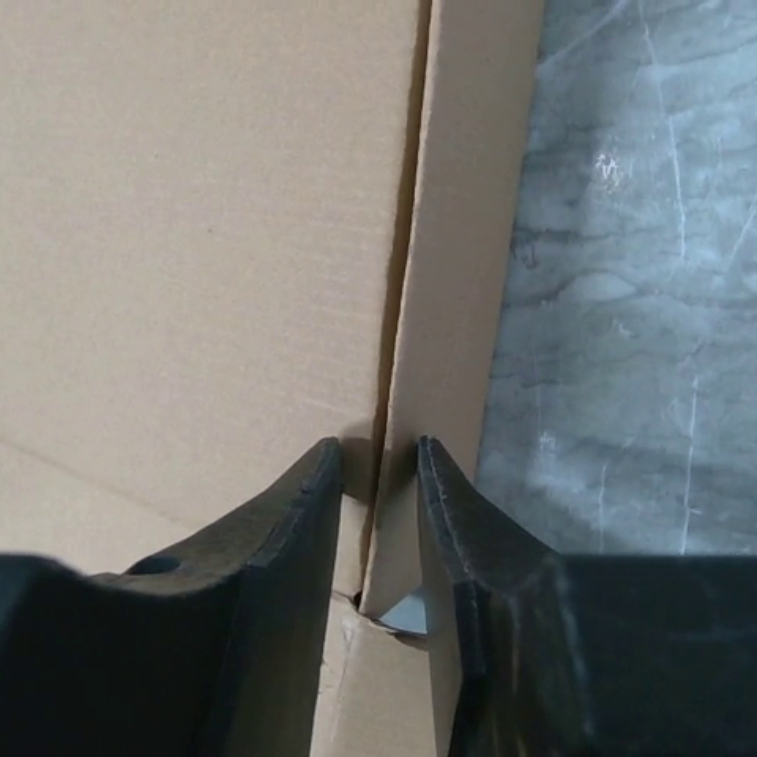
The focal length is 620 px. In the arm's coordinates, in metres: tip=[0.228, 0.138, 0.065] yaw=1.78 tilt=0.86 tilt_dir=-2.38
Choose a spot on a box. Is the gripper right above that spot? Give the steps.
Box: pixel (196, 235)
Where the gripper would land: (377, 451)
Error right in the picture ~ -0.047 m
Error up in the picture ~ 0.052 m
Picture right, in the arm's axes = (cos(yaw), sin(yaw)) = (cos(1.78), sin(1.78)) = (-0.208, 0.978)
Picture up, in the arm's axes = (-sin(yaw), cos(yaw)) = (-0.978, -0.208)
Move = error right * picture right + error up * picture up = -0.047 * (-0.208, 0.978) + 0.052 * (-0.978, -0.208) = (-0.041, -0.057) m
Target = tip + move = (0.228, 0.138) + (-0.041, -0.057) = (0.187, 0.081) m
Length of the move = sqrt((-0.041)**2 + (-0.057)**2) = 0.070 m
Lined up (within 0.02 m)? 0.070 >= 0.02, so no
